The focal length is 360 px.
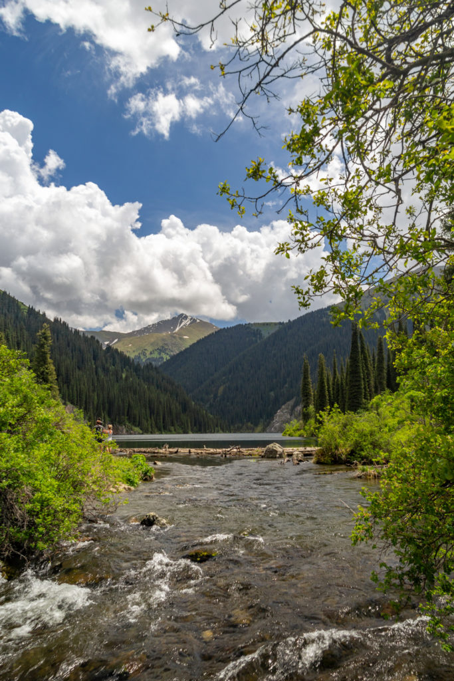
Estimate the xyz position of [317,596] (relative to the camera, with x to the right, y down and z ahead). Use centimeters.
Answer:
(210, 594, 830)

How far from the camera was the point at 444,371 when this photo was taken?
208 inches

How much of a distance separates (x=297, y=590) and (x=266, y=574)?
1.29m

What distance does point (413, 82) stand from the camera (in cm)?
400

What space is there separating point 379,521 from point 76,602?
719 centimetres

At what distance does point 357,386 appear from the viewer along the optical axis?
72.2 metres

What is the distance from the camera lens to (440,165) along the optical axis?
3771 mm

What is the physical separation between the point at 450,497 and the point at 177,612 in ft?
20.8

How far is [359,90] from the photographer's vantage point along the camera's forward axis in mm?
3734

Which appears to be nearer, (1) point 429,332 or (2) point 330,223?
(2) point 330,223

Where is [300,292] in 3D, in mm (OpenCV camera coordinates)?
(1042, -687, 5086)

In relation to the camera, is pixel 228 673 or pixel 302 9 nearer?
pixel 302 9

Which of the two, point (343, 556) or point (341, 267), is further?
point (343, 556)

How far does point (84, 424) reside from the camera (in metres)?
15.2

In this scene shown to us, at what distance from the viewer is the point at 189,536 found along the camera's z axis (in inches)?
522

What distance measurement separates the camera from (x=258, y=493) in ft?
71.8

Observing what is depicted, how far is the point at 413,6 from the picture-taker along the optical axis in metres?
3.83

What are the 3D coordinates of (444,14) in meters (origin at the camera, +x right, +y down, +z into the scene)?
(2.27, -3.41, 3.73)

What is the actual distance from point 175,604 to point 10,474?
520cm

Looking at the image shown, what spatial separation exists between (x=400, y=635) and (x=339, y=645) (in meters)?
1.23

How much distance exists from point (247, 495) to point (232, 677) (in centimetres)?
1604

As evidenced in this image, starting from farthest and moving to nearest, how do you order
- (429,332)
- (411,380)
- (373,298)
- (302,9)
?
(411,380)
(429,332)
(373,298)
(302,9)

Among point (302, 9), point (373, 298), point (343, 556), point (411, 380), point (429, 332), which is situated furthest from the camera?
point (343, 556)
